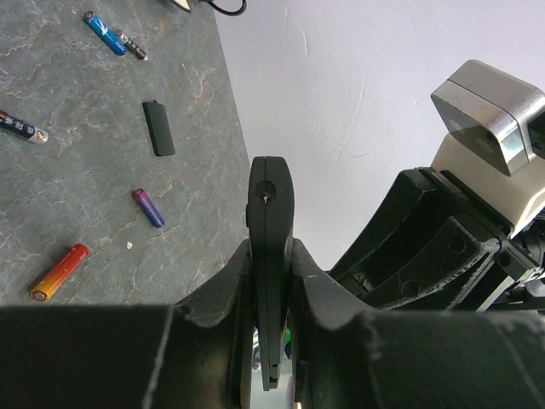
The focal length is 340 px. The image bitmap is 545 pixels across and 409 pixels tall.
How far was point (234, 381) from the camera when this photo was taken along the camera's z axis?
6.6 cm

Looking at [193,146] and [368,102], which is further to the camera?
[368,102]

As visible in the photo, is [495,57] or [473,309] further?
[495,57]

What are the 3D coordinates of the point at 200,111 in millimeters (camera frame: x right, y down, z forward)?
(-115, -140, 495)

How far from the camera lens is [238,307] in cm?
7.9

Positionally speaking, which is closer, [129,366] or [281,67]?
[129,366]

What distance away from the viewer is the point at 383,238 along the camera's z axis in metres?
0.19

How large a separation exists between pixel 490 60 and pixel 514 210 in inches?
25.61

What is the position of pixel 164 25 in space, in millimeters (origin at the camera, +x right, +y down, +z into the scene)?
(-145, -230, 424)

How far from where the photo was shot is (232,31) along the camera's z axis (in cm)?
68.3

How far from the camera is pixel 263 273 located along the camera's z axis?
10.1 cm

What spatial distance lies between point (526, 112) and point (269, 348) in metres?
0.13

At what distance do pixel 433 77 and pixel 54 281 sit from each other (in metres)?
0.72

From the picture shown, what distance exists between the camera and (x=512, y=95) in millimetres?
130

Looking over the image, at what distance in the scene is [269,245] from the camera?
0.10m

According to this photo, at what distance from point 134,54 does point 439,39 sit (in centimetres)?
58.7

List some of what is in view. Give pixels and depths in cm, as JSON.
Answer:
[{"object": "remote control", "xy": [271, 204], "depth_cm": 9.7}]

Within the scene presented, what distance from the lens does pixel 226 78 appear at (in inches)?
25.90
